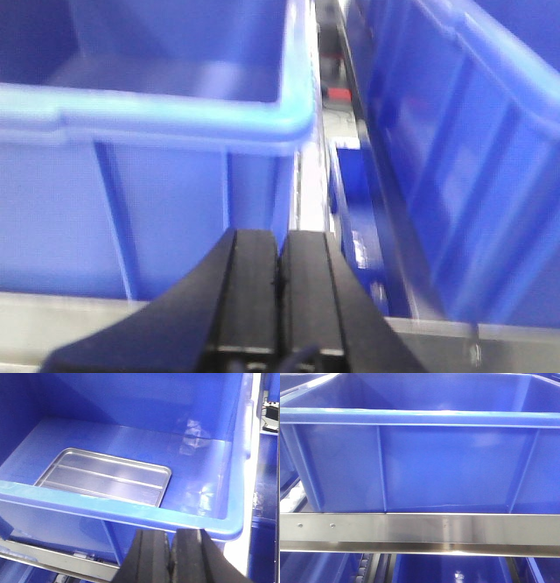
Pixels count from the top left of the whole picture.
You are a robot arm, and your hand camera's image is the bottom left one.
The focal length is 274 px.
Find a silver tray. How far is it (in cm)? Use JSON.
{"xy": [102, 480], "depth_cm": 51.8}
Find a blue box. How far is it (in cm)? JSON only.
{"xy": [235, 449], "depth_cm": 33.6}
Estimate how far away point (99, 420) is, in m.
0.629
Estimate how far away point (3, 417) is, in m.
0.542
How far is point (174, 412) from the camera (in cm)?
56.7
